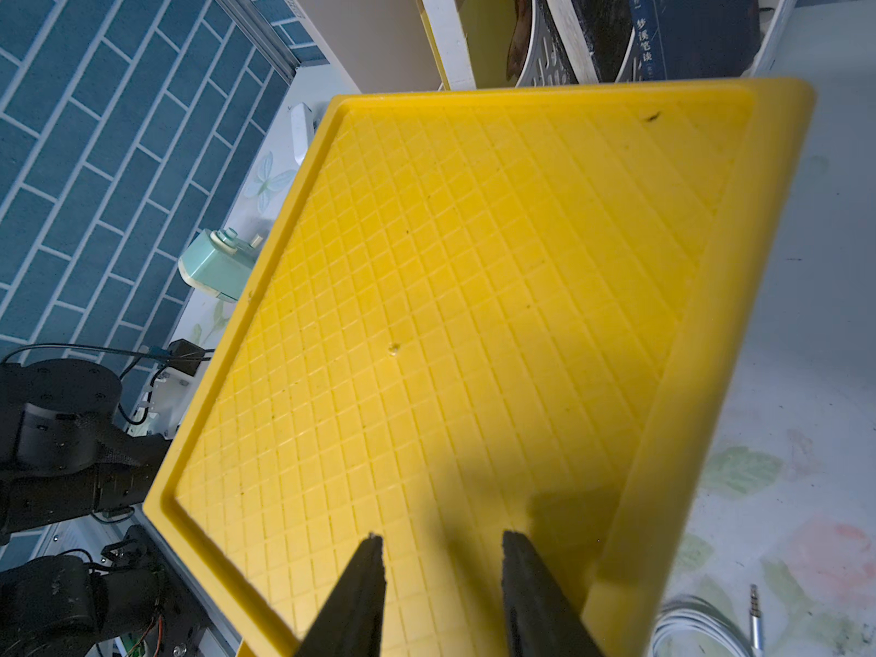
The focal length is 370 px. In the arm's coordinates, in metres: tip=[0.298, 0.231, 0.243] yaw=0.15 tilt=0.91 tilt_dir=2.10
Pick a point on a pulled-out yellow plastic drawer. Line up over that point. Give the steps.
Pulled-out yellow plastic drawer: pixel (470, 368)
Going straight down, the gripper lands at: (453, 546)
Gap right in the picture ≈ 0.007 m
Gap up in the picture ≈ 0.048 m
Picture right, in the arm's axes = (cos(yaw), sin(yaw)) = (cos(0.15), sin(0.15)) = (0.989, 0.149)
Picture up, in the arm's axes = (-sin(yaw), cos(yaw)) = (-0.149, 0.989)
Move = gap right × picture right + gap up × picture up = 0.007 × (0.989, 0.149) + 0.048 × (-0.149, 0.989) = (0.000, 0.049) m
Target = tip + move = (0.298, 0.231) + (0.000, 0.049) = (0.298, 0.280) m
Length of the move = √(0.000² + 0.049²) = 0.049 m
Lined up before moving (within 0.02 m)? 0.049 ≥ 0.02, so no
